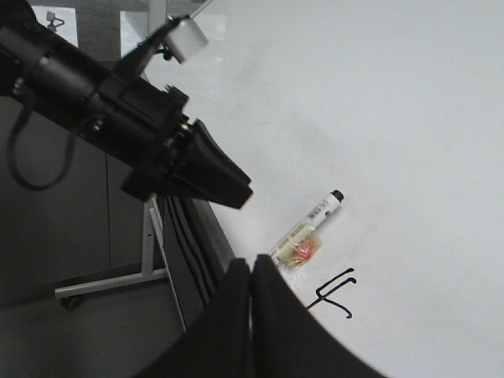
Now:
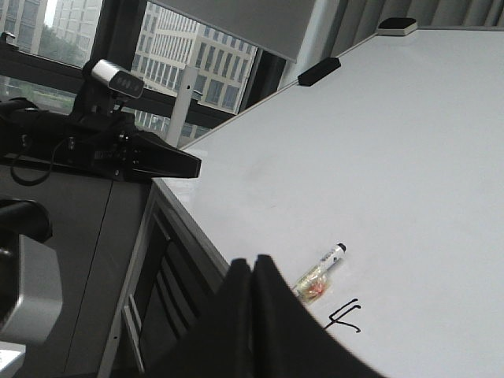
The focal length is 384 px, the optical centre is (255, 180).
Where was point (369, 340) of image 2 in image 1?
[362, 332]
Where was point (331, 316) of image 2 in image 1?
[319, 291]
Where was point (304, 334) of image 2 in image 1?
on the gripper
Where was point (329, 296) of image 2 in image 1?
[319, 261]
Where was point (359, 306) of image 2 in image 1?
[354, 280]
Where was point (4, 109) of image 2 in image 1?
moved
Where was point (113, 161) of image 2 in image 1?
moved
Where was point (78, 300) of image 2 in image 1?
[104, 205]
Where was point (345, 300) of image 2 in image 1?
[338, 269]
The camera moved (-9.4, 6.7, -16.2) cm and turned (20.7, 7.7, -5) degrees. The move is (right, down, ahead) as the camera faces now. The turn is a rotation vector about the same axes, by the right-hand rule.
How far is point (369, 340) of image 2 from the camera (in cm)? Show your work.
In image 1: (362, 332)
Lens distortion: small
Corrected for the turn = (362, 332) rotated by (-20.7, -7.7, 5) degrees = (304, 530)
Disparity in y = 530 - 340 = 190 px
Pixels from centre = 530 - 180 = 350 px
Depth = (focal length × move down - pixels from centre × move ahead) / disparity = (384 × 6.7 - 350 × (-16.2)) / 190 = (2572.8 - (-5670)) / 190 = 8242.8 / 190 = 43.4 cm
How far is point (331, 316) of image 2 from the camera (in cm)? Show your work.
In image 1: (319, 291)
Lens distortion: small
Corrected for the turn = (319, 291) rotated by (-20.7, -7.7, 5) degrees = (255, 469)
Disparity in y = 469 - 316 = 153 px
Pixels from centre = 469 - 180 = 289 px
Depth = (focal length × move down - pixels from centre × move ahead) / disparity = (384 × 6.7 - 289 × (-16.2)) / 153 = (2572.8 - (-4681.8)) / 153 = 7254.6 / 153 = 47.4 cm
